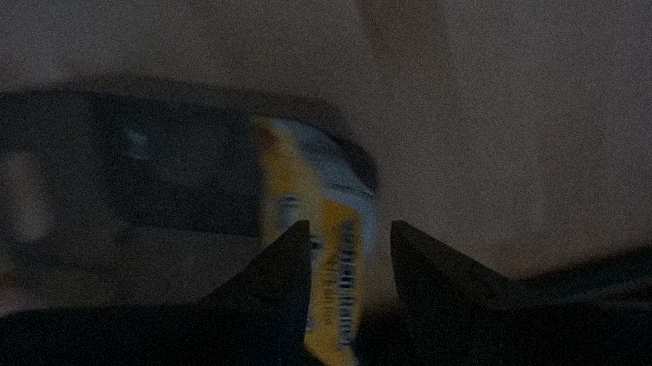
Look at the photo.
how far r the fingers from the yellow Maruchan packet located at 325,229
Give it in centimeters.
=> Roughly 4.3 centimetres
